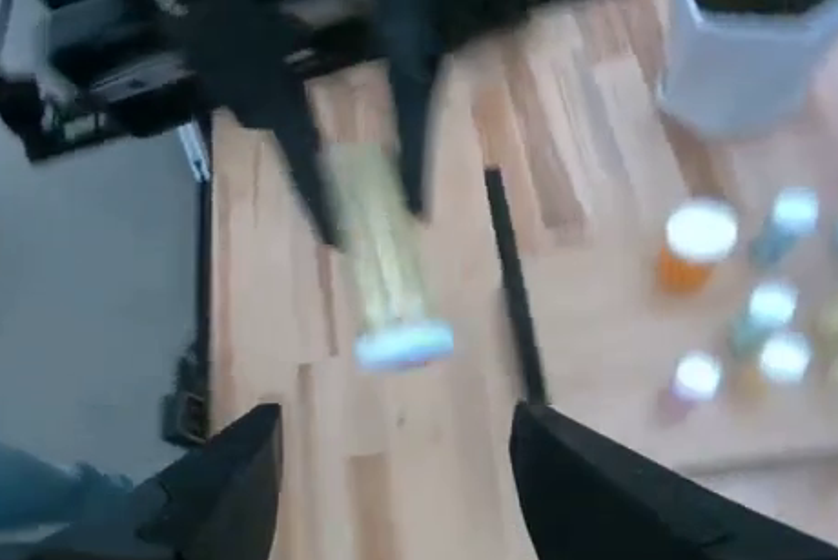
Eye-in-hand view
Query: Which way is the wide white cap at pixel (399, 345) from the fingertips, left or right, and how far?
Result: Right by 4 mm.
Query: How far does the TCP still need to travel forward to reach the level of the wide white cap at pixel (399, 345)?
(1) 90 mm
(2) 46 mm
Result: 2
